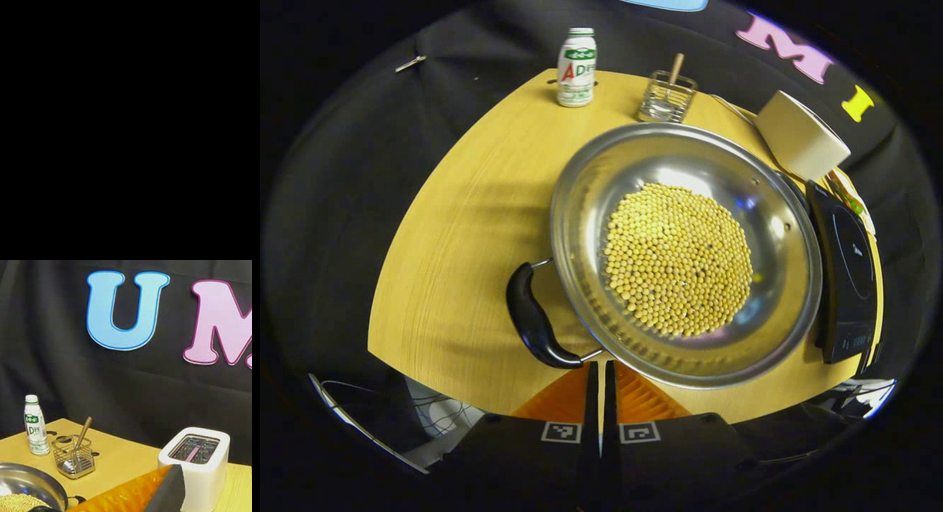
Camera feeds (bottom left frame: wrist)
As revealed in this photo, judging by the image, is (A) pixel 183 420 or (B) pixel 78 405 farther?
(B) pixel 78 405

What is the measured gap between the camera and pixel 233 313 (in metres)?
0.778

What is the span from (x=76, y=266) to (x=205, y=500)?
99.2 cm

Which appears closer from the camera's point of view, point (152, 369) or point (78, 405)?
point (152, 369)

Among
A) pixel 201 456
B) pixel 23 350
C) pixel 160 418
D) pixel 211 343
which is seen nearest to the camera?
pixel 201 456

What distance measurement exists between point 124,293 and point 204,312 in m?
0.305

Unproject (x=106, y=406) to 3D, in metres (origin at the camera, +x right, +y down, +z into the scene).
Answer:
(-0.079, 0.087, 1.033)

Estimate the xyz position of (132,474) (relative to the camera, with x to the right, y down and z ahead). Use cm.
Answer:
(-0.4, 27.7, 71.6)

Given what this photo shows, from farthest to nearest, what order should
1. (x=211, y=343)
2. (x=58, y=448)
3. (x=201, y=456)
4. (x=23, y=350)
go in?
1. (x=23, y=350)
2. (x=211, y=343)
3. (x=58, y=448)
4. (x=201, y=456)

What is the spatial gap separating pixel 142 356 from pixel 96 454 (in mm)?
413

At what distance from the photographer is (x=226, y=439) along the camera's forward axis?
60.3 centimetres

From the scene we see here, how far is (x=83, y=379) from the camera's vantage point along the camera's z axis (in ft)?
3.424

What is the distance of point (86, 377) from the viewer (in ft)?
3.401

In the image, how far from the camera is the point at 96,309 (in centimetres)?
95.4

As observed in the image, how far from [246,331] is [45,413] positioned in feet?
2.989

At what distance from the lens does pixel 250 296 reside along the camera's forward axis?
74.5 centimetres

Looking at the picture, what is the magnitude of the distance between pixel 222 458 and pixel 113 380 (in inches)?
22.47

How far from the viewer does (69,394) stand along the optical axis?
107.8 cm

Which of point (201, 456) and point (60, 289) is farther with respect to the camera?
point (60, 289)

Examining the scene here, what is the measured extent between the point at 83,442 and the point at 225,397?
0.498 m

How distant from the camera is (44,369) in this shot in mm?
1112

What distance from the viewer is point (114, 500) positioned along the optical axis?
117 millimetres

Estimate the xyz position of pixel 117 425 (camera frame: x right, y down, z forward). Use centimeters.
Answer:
(-4.1, 16.9, 103.6)
